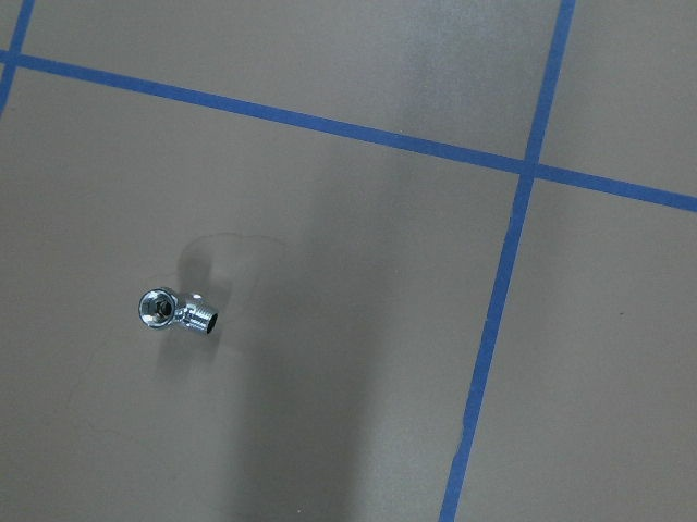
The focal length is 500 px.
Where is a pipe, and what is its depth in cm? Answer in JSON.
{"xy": [176, 313], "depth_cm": 31.7}
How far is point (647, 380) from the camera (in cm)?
33.8
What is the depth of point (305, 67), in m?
0.370
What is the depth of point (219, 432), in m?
0.360
